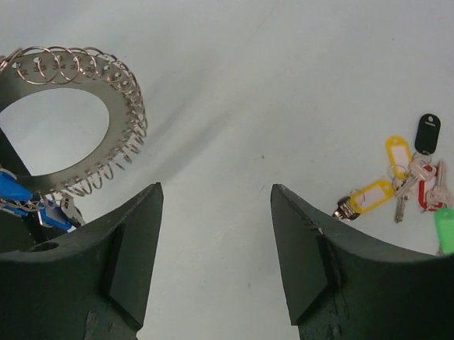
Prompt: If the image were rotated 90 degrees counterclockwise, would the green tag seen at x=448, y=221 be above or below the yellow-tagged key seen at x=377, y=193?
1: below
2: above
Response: 2

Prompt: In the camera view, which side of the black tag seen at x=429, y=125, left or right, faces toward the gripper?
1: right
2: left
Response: 2

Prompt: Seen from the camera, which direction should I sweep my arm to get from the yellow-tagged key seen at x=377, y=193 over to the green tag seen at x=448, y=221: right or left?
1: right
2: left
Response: 1

